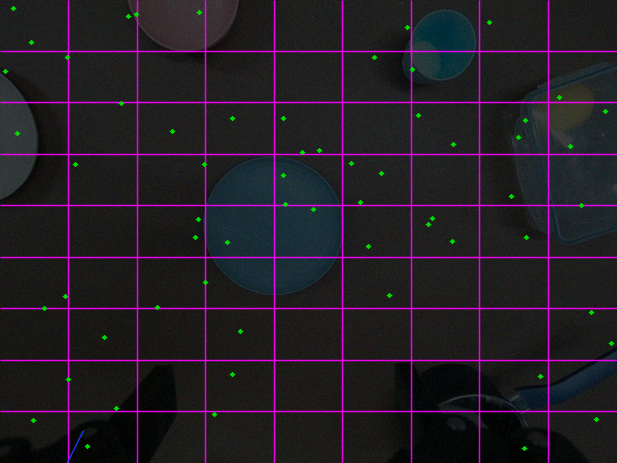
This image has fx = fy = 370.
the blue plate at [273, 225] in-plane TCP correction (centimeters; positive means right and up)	(-4.1, 2.6)
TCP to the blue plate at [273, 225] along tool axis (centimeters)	39.1
